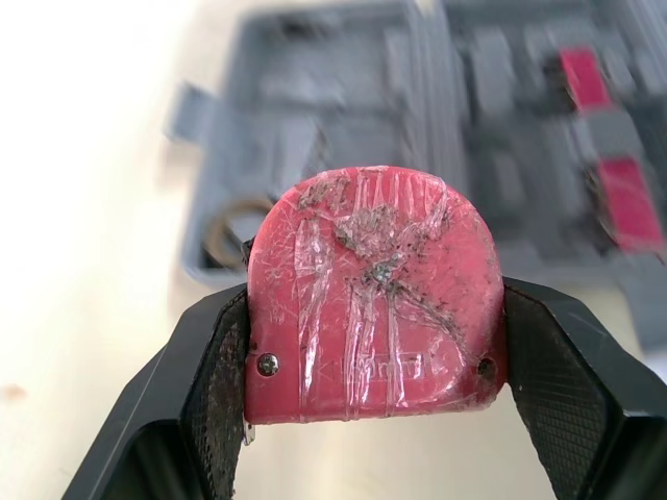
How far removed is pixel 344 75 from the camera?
245mm

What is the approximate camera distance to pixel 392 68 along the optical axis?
236mm

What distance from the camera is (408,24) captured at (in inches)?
9.64

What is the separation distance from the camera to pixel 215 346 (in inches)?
2.82

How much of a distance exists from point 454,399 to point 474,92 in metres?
0.181

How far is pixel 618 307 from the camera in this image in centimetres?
17.2

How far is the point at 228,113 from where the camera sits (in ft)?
0.778

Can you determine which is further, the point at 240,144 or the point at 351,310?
the point at 240,144

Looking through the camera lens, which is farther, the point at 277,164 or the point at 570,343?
the point at 277,164

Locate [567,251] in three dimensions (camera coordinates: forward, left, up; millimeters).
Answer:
(174, -99, 0)

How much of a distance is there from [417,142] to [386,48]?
8.4 cm

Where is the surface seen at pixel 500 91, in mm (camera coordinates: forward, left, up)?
(216, -87, 85)

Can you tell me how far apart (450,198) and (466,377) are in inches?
1.60

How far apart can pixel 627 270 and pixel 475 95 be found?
112 millimetres

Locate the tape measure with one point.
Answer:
(374, 294)

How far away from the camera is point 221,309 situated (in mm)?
82

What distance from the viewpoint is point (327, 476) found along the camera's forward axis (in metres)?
0.146

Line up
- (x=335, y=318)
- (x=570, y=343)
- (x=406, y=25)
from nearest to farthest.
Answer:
(x=570, y=343), (x=335, y=318), (x=406, y=25)
